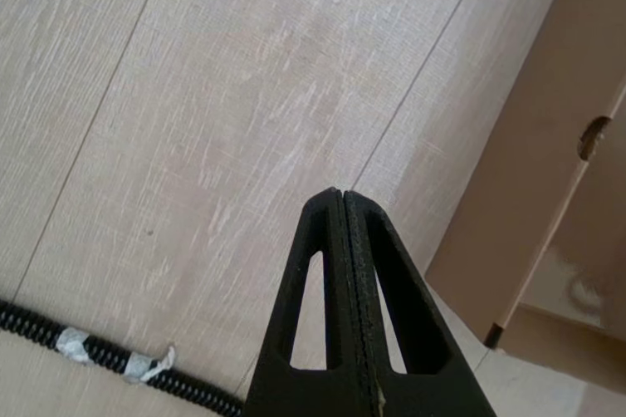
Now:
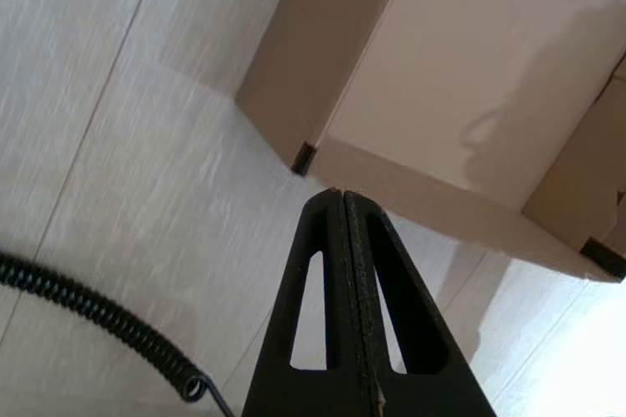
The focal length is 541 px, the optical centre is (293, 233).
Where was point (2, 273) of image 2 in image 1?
[212, 402]
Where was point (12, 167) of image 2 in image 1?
[234, 322]
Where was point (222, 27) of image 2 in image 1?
[397, 226]
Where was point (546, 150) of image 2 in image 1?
out of view
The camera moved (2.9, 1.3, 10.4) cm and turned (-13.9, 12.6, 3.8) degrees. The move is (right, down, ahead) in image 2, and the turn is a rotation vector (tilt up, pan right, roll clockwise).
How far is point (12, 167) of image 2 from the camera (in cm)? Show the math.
Match in image 1: (234, 322)
Lens distortion: small
Corrected for the turn = (234, 322) rotated by (13.9, -12.6, -3.8) degrees = (111, 198)
Disparity in x = 111 - 12 = 99 px
Pixels from centre = 111 - 293 = -182 px
Depth = (focal length * move right - pixels from centre * move ahead) / disparity = (541 * 2.9 - (-182) * 10.4) / 99 = (1568.9 - (-1892.8)) / 99 = 3461.7 / 99 = 35.0 cm
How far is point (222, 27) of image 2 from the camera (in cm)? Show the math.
Match in image 1: (397, 226)
Lens distortion: small
Corrected for the turn = (397, 226) rotated by (13.9, -12.6, -3.8) degrees = (273, 89)
Disparity in y = 89 - 27 = 62 px
Pixels from centre = 89 - 233 = -144 px
Depth = (focal length * move down - pixels from centre * move ahead) / disparity = (541 * 1.3 - (-144) * 10.4) / 62 = (703.3 - (-1497.6)) / 62 = 2200.9 / 62 = 35.5 cm
